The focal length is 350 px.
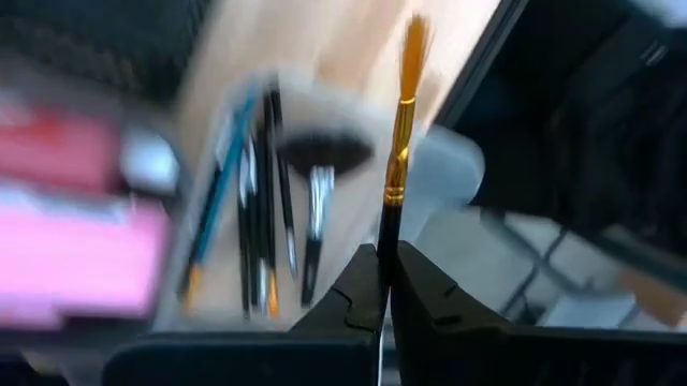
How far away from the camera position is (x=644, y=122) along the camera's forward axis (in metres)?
0.597

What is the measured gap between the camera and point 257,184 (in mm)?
224

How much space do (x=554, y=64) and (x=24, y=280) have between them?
2.450 ft

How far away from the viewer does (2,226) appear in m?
0.126

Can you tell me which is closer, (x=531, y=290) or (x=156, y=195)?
(x=156, y=195)

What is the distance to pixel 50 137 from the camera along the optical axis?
141mm

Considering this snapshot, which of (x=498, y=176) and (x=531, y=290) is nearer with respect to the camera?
(x=498, y=176)

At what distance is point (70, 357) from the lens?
16.5 centimetres

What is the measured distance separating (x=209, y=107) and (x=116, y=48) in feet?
0.177

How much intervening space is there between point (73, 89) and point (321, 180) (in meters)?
0.135

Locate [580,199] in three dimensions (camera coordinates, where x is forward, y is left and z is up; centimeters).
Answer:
(64.6, -43.8, -0.7)

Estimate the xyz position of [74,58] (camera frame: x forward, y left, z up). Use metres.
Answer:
(0.146, 0.116, 0.059)

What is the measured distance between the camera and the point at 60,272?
13.5cm

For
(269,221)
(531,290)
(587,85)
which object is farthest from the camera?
(531,290)

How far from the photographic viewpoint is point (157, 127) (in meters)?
0.154

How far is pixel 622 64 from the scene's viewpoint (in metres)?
0.587

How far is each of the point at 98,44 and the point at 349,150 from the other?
141 mm

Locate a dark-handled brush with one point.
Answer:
(396, 161)
